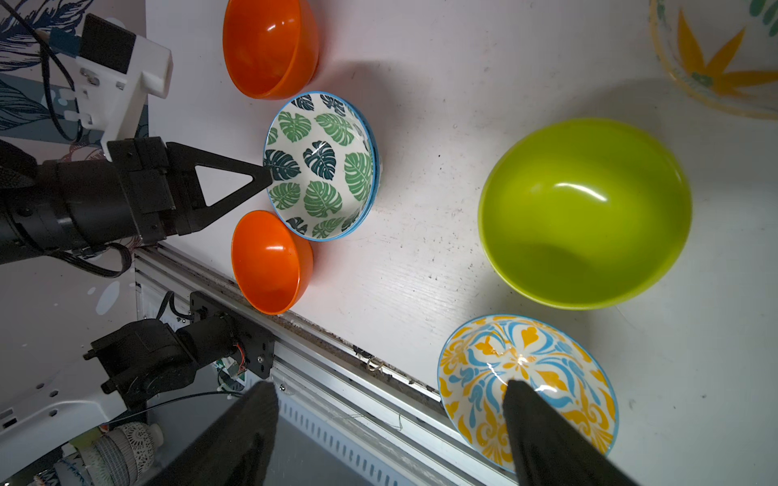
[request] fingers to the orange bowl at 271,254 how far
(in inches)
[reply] 11.3 in
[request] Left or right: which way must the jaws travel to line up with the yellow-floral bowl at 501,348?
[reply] Right
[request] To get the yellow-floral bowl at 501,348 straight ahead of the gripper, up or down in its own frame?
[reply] Down
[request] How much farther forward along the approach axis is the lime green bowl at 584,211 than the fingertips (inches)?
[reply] 5.1 in
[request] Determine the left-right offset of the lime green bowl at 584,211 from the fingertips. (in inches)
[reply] Right by 5.7 in
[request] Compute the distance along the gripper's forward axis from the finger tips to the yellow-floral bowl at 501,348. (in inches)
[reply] 4.7 in
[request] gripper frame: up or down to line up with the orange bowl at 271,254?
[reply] Down
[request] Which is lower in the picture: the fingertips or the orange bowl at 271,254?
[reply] The fingertips
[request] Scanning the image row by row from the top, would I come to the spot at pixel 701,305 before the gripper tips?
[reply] Yes
